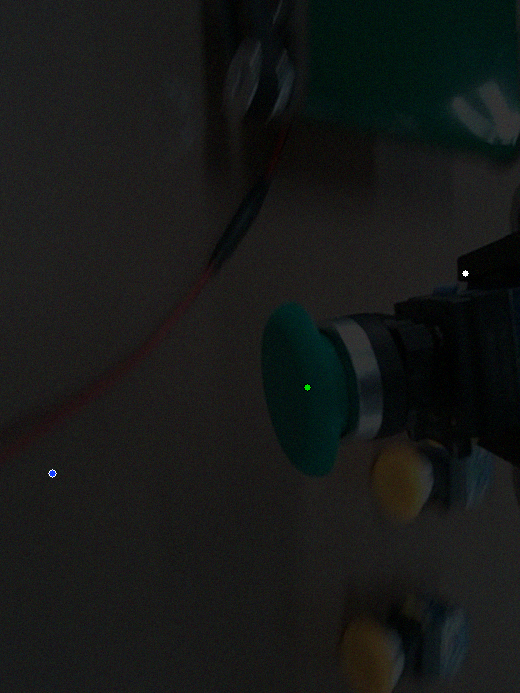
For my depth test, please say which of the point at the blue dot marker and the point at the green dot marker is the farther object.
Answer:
The point at the blue dot marker
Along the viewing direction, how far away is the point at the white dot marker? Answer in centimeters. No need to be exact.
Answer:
15 cm
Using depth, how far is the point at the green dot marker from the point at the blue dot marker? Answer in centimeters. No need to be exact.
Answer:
17 cm
